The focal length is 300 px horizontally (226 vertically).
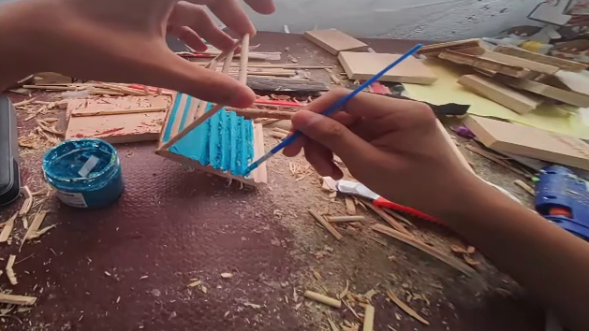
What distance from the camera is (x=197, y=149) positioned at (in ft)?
0.76

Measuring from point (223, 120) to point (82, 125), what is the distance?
0.14 metres

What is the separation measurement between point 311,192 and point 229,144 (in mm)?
92

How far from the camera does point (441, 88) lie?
1.629 feet

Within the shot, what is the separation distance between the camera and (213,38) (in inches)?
7.71

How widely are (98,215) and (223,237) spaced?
0.10 metres

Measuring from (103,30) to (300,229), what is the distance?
0.758 ft

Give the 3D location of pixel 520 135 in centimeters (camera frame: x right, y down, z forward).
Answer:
(22.0, -4.7, 40.9)

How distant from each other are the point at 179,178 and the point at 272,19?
0.49 meters

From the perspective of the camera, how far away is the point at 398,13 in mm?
653

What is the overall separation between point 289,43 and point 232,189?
0.42 metres

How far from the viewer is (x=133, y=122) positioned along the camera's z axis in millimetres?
274

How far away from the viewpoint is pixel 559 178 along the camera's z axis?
37.5 centimetres

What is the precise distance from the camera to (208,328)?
7.80 inches

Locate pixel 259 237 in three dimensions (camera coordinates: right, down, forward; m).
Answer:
(-0.028, 0.072, 0.252)

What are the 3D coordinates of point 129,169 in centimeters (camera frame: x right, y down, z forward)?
(-14.5, 0.9, 25.3)

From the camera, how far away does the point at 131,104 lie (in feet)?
0.96

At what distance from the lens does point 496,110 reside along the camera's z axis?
18.69 inches
